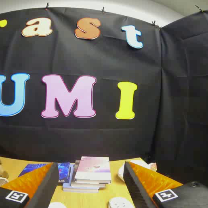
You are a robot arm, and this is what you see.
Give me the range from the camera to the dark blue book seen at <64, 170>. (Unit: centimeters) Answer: 53 centimeters.
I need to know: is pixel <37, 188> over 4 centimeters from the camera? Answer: Yes.
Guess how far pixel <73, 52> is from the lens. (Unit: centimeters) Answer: 83 centimeters.
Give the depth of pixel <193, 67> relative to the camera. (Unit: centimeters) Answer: 79 centimeters.
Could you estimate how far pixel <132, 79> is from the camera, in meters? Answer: 0.95 meters.
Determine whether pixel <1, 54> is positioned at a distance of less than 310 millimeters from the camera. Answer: No.
